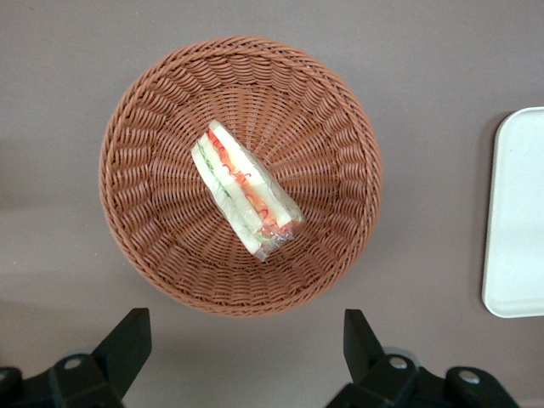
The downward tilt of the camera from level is 78°.
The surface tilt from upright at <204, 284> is 32°.
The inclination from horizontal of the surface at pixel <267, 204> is 38°.
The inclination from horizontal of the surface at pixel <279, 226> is 15°.
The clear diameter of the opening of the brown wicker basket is 27 cm.
